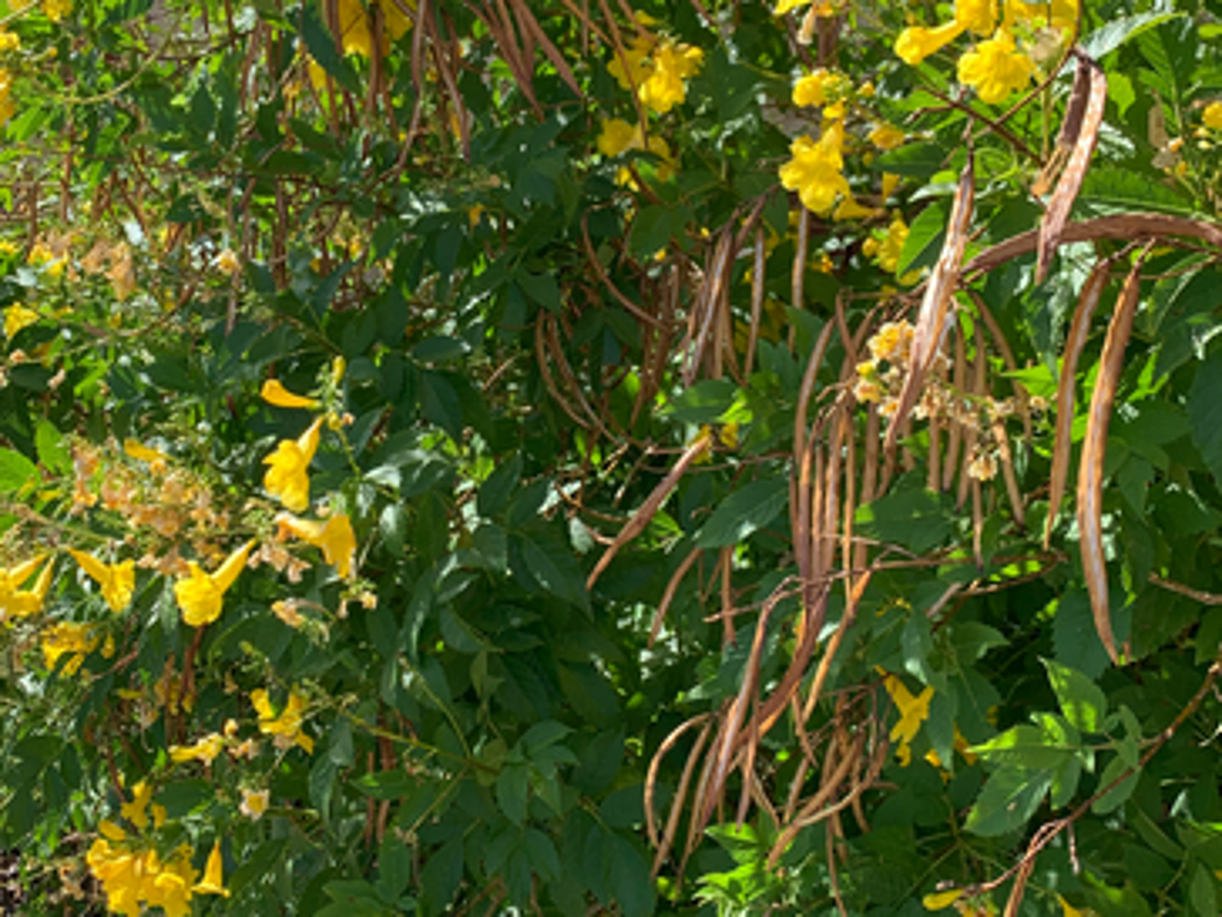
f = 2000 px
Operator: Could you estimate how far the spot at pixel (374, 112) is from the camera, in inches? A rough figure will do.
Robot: Around 57in
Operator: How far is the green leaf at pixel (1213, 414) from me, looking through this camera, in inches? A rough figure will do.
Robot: Around 41in
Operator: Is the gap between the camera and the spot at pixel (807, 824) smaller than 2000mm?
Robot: Yes
